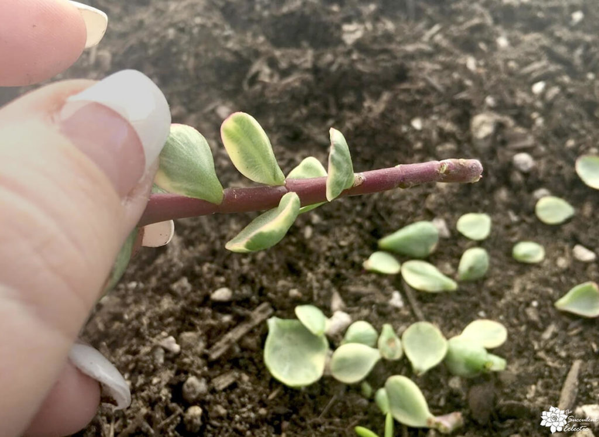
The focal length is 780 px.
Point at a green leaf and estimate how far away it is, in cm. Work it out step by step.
Position in the image: (188, 166)
Opposite edges: (171, 124), (210, 202)
Apparent size = √((210 - 171)² + (202 - 124)²) = 87 px
True size ≈ 1.2 cm
Distance = focal length · true size / apparent size = 780 · 1.2 / 87 = 10.8 cm
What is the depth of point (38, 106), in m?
0.097
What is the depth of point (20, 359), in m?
0.091
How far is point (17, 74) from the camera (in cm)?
14.4
